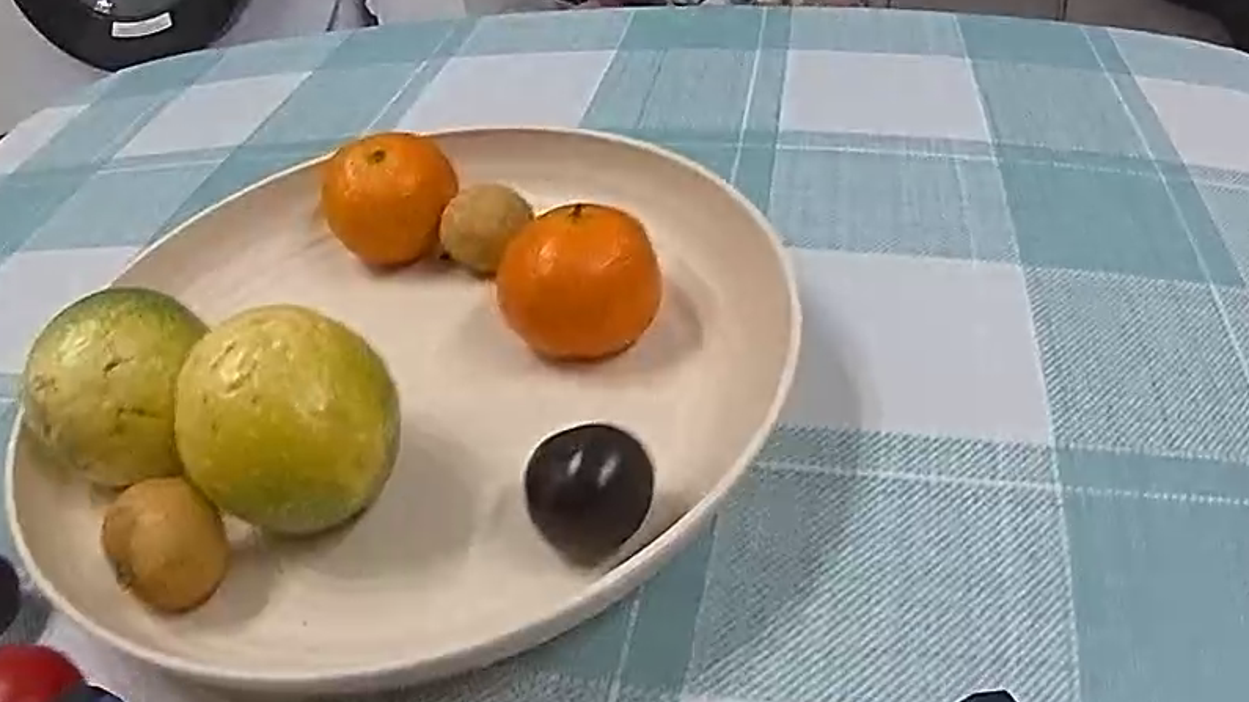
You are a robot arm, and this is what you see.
Operator: With a dark bar growing down from the image's top, would the green-yellow fruit seen at 288,409 stay uncovered longer than the tangerine seen at 575,281? Return JSON.
Robot: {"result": "yes"}
Operator: Is it true or false that the tangerine seen at 575,281 lies on the side of the green-yellow fruit seen at 288,409 opposite the left? Return JSON.
Robot: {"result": "true"}
Operator: If the picture loses rows of pixels from its top, does the tangerine seen at 575,281 outlast the green-yellow fruit seen at 288,409? Return JSON.
Robot: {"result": "no"}
Operator: If a text caption were centered exactly between the tangerine seen at 575,281 and the green-yellow fruit seen at 288,409, on which side of the caption would the green-yellow fruit seen at 288,409 be: right or left? Return JSON.
Robot: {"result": "left"}
